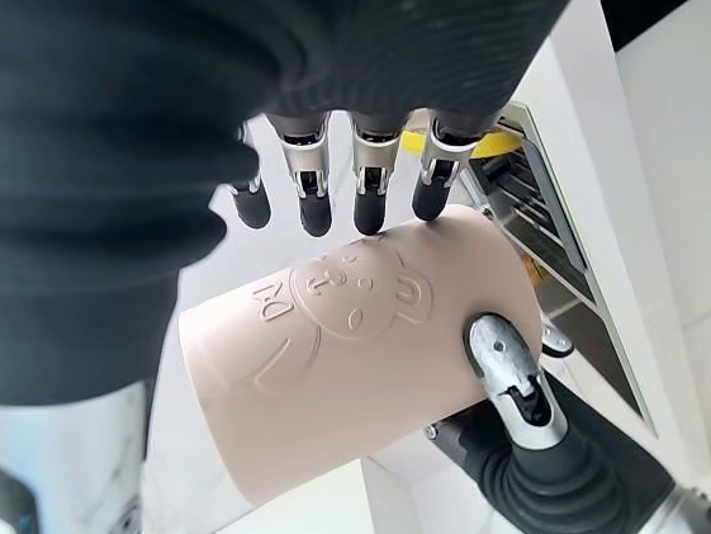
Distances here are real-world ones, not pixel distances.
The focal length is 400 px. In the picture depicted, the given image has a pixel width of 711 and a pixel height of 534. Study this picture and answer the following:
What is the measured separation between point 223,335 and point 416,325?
0.243ft

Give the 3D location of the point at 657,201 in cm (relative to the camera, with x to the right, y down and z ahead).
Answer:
(31.0, -6.7, 43.5)

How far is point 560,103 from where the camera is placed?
1.090 feet

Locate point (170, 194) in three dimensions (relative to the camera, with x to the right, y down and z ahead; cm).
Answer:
(-2.5, -1.0, 5.4)

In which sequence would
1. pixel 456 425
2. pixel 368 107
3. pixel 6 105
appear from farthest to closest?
pixel 456 425
pixel 368 107
pixel 6 105

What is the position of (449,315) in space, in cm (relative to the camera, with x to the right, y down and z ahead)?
(3.8, 2.0, 16.4)

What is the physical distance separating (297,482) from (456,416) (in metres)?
0.123

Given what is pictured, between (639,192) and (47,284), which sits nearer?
(47,284)

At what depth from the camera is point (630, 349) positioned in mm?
519

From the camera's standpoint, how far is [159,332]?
62 mm

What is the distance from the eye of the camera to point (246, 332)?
0.147 meters

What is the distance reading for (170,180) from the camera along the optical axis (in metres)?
0.052

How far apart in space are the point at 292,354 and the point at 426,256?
6.9 centimetres

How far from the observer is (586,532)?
0.187 meters

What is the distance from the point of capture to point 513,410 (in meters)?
0.174

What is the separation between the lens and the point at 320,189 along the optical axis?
15.5cm

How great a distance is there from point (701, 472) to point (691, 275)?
0.508 meters

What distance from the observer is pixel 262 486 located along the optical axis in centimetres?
14.2

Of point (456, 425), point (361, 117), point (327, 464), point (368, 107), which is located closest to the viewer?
point (368, 107)

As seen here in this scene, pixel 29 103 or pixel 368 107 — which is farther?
pixel 368 107

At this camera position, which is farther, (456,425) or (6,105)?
(456,425)

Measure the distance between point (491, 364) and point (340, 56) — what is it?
13.1 centimetres

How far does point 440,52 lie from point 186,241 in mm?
54
